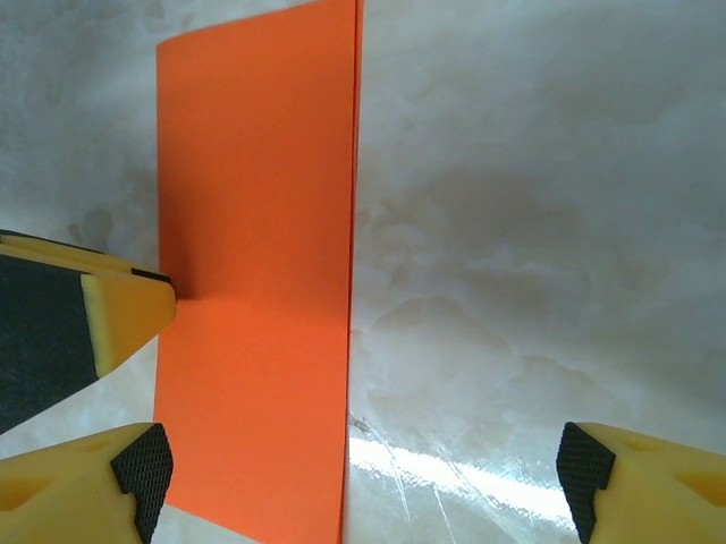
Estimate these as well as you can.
- How far ahead of the fingertips is the orange paper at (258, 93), measured along the gripper's pointing direction? Give it in cm.
= 11.1
- Lateral shift needed to align the end effector with the orange paper? Give it in cm.
= left 3.9
